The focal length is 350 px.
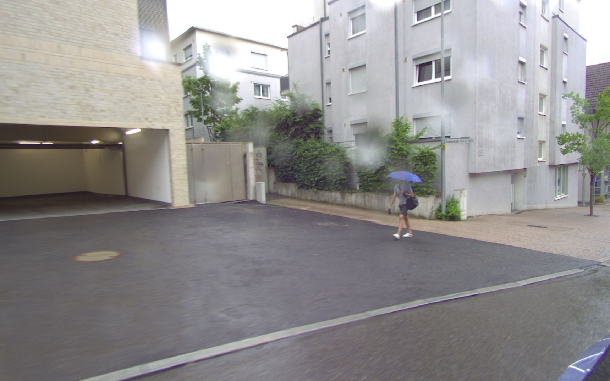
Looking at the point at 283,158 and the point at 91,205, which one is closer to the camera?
the point at 91,205

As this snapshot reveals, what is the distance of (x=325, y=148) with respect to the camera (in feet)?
55.6

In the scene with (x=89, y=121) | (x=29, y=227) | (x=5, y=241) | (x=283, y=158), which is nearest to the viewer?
(x=5, y=241)

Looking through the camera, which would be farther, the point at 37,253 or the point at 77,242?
the point at 77,242

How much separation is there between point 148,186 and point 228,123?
34.1ft

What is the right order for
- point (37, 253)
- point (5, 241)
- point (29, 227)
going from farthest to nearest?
point (29, 227) → point (5, 241) → point (37, 253)

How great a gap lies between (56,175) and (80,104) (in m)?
13.0

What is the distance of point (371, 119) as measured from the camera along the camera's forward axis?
57.2 feet

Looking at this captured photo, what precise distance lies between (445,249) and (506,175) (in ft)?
39.7

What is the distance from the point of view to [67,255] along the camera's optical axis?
6036 mm

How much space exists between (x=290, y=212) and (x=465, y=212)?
6.81 meters

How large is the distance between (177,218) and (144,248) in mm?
3216

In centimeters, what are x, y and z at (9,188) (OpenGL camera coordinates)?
(-1600, 9, -1877)

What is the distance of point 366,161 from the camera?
15008 mm

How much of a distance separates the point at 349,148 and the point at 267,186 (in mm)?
5126

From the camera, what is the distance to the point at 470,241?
921 centimetres

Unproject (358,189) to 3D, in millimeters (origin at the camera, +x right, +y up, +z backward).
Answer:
(2458, 40, -16117)

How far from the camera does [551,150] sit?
22.8m

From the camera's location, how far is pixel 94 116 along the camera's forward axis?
10302 mm

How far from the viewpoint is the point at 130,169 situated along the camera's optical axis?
1511 cm

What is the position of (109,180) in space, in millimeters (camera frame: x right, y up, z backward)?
(-9820, 511, -17474)

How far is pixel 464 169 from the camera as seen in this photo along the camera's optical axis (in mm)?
14850

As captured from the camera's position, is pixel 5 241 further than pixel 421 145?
No
